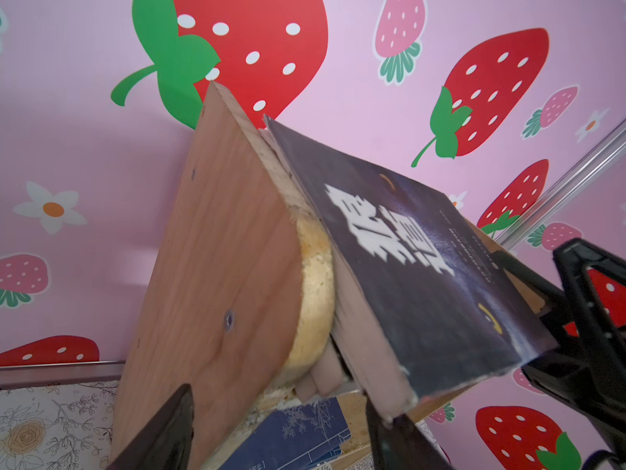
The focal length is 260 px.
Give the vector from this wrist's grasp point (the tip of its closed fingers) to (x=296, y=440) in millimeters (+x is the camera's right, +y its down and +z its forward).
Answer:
(-6, 140, 164)

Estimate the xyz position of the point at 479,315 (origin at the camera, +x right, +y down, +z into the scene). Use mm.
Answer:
(82, 38, 140)

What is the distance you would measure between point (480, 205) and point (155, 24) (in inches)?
25.57

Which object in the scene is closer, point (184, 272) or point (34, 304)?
point (184, 272)

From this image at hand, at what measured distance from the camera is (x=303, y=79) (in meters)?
0.307

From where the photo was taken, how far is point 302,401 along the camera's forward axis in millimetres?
91

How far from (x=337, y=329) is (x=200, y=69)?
0.909 feet

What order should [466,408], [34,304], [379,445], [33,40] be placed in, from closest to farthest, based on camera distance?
[379,445] → [33,40] → [34,304] → [466,408]

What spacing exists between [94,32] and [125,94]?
0.045m

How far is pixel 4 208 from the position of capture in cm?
24.2

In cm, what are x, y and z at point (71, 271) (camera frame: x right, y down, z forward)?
(-32.0, 4.5, 31.1)

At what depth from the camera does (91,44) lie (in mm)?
210

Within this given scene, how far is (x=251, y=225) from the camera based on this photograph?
11.0 cm

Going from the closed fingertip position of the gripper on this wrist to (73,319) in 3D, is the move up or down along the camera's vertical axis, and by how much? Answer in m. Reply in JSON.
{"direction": "down", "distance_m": 0.067}

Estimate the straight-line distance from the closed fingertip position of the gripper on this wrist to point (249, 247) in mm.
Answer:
54

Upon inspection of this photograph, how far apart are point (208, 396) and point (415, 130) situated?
1.396ft

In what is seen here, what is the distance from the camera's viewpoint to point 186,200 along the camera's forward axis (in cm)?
19.4

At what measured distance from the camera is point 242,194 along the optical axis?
4.81 inches

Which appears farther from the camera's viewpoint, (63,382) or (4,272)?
(63,382)

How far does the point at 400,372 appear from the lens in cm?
8.0

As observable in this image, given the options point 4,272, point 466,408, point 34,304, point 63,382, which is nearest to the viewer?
point 4,272

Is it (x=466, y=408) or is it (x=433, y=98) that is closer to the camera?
(x=433, y=98)

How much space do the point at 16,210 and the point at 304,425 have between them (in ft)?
1.236

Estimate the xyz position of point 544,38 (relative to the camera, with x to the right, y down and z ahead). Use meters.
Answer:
(0.319, -0.256, 0.418)

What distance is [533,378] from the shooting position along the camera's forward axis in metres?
0.198

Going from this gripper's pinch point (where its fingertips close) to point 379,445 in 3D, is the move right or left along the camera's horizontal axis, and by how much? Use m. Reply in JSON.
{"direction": "right", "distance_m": 0.031}

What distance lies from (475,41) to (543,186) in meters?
0.455
